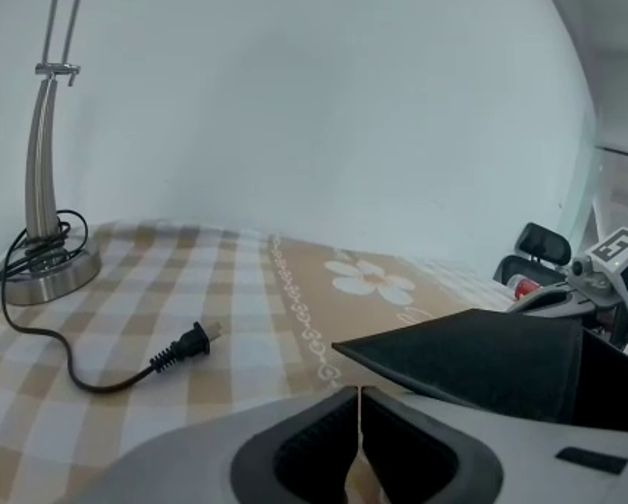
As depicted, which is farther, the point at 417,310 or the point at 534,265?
the point at 534,265

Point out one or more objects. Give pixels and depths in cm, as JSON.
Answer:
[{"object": "wall", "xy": [329, 83], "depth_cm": 41.0}]

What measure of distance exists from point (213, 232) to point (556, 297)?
535 millimetres

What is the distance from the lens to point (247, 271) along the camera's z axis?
332 mm

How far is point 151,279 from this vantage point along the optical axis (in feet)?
0.852

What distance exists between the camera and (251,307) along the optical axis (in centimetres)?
24.4

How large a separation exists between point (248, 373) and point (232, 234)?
32.0cm

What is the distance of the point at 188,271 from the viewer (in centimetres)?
29.9

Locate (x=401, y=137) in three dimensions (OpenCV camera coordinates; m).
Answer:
(0.204, -0.289, 0.495)

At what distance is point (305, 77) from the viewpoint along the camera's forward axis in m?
0.396

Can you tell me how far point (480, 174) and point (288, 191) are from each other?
25.51 inches

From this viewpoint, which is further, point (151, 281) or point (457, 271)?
point (457, 271)

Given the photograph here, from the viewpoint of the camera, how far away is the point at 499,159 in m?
0.624

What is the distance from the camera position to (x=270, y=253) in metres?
0.421

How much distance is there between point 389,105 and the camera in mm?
459

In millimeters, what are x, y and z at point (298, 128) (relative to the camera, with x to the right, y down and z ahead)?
(-37, -249, 430)

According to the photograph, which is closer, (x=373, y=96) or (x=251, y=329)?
(x=251, y=329)

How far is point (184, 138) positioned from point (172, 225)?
158mm
